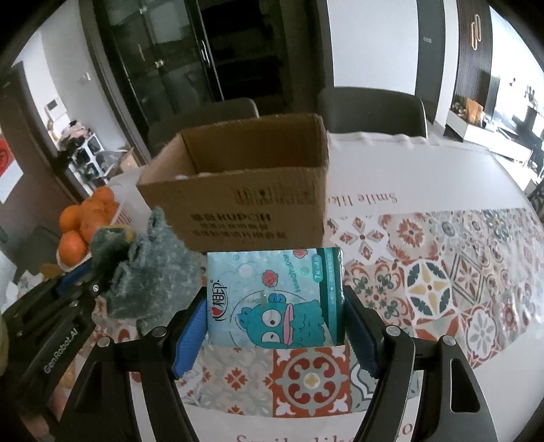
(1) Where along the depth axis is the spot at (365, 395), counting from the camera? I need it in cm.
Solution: around 17.9 cm
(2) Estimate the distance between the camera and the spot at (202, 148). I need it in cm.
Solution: around 32.8 cm
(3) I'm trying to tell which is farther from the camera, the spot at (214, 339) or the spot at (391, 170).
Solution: the spot at (391, 170)
